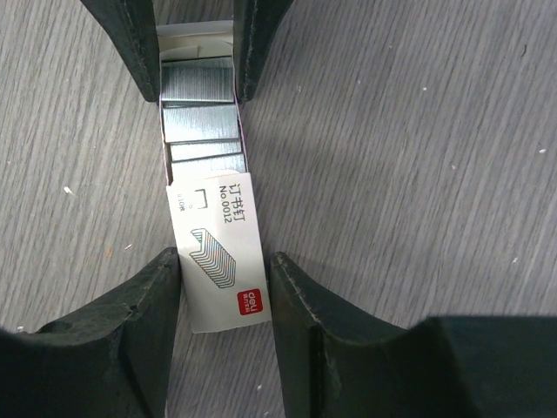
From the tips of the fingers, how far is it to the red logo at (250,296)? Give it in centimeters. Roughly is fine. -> About 2 cm.
